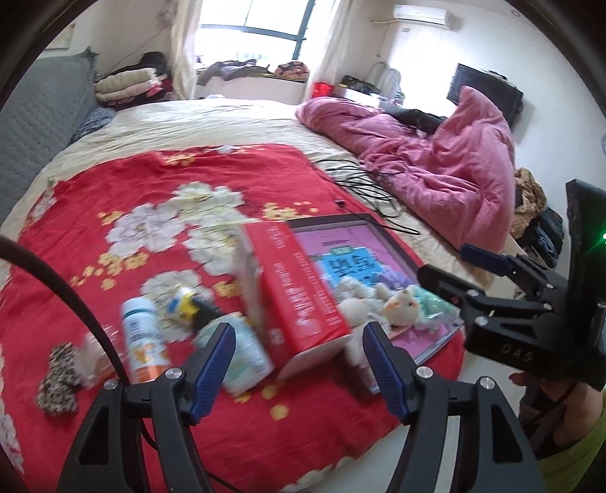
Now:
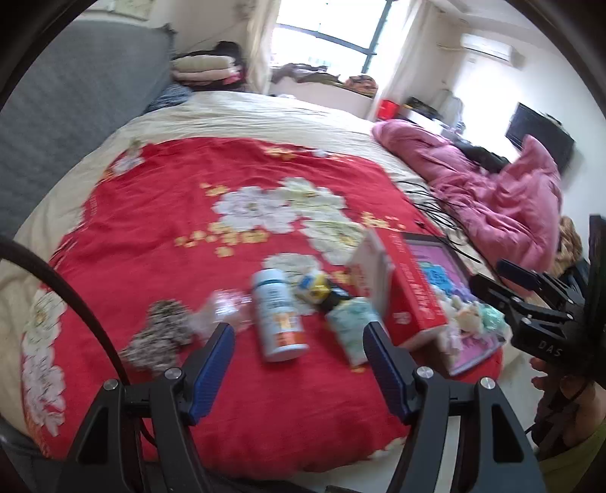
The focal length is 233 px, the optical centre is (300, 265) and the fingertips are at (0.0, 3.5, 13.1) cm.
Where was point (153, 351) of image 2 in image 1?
[51, 394]
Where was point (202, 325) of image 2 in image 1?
[81, 365]
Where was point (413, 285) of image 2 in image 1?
[289, 290]
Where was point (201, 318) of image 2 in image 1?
[80, 359]
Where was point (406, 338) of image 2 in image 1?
[284, 363]
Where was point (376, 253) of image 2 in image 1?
[245, 257]
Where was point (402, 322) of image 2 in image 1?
[276, 342]
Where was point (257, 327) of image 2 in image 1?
[129, 361]
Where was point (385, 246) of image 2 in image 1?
[254, 246]
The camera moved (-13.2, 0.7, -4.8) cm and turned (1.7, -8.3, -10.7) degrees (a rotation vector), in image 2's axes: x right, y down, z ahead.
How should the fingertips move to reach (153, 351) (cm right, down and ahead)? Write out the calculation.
Same point in image 1: (51, 394)
Lens distortion: too large to triangulate
Depth: about 18.7 cm
Right of the camera: about -14.8 cm
Down from the camera: about 8.6 cm
From the fingertips = (right, down, depth) - fingertips = (-14.8, 8.6, 18.7) - (0.0, 3.5, 13.1) = (-14.8, 5.1, 5.6) cm
If I closed now, would that point be between the fingertips? no
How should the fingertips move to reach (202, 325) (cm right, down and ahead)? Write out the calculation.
Same point in image 1: (81, 365)
Lens distortion: too large to triangulate
Depth: about 22.6 cm
Right of the camera: about -10.5 cm
Down from the camera: about 6.4 cm
From the fingertips = (right, down, depth) - fingertips = (-10.5, 6.4, 22.6) - (0.0, 3.5, 13.1) = (-10.5, 2.9, 9.5) cm
If I closed now, would that point be between the fingertips? no
